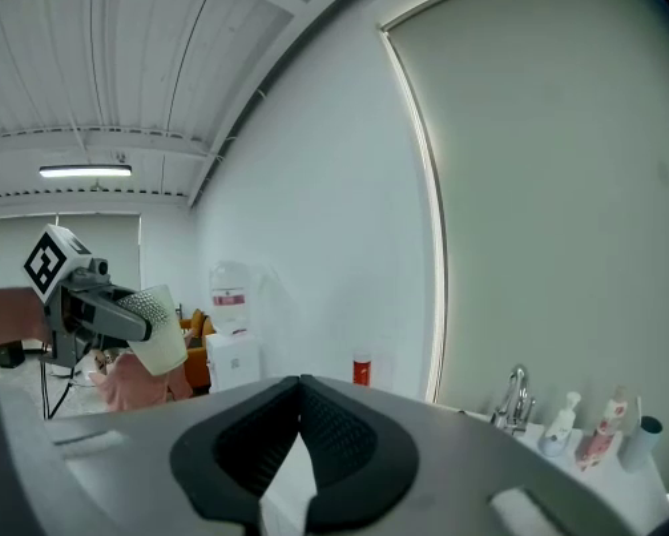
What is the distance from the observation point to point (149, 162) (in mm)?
1953

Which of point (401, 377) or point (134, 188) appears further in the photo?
point (134, 188)

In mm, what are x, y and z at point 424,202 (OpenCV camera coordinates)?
(305, -216, 647)

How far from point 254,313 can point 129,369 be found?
36.22 inches

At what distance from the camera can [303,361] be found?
1.010 metres

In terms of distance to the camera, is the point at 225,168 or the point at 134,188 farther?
the point at 134,188

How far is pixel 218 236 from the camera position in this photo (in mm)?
2100

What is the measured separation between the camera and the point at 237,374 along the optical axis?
1.073 metres

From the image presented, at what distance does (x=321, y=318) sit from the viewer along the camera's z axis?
92.7 centimetres

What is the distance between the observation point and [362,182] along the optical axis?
77.3 cm

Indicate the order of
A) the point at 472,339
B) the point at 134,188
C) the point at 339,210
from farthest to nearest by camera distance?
the point at 134,188 > the point at 339,210 > the point at 472,339

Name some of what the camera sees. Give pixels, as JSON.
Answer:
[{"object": "bowl", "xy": [162, 330]}]

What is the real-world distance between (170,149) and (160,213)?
203.7 cm

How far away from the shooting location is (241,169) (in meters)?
1.642

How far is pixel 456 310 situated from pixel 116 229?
4.939 m

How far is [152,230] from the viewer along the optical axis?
286.4 centimetres

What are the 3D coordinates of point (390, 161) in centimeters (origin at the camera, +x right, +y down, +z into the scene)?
(21.0, -38.3, 68.8)

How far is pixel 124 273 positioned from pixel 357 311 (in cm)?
428.7
